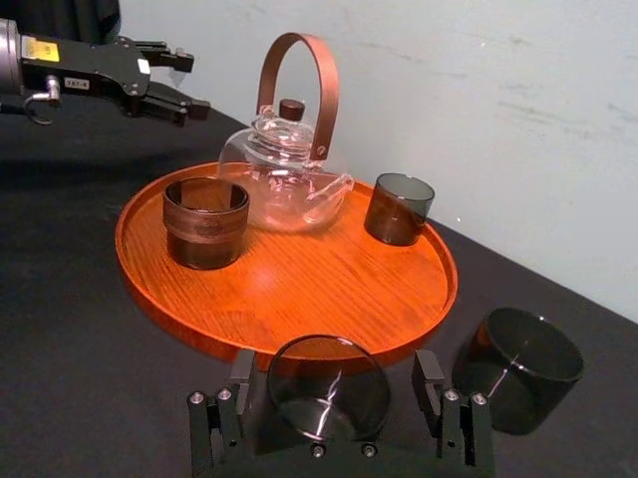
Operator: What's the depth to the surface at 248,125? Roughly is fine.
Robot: 71 centimetres
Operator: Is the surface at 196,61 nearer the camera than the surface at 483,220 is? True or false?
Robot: false
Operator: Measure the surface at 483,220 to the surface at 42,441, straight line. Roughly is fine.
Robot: 47 centimetres
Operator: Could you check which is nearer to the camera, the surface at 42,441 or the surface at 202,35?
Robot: the surface at 42,441
